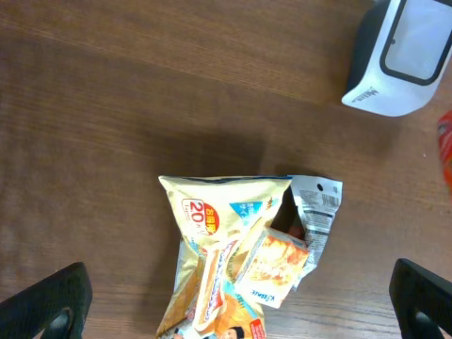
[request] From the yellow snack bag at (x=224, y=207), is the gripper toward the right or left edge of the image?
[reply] Right.
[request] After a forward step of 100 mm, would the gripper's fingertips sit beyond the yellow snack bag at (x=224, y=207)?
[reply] No.
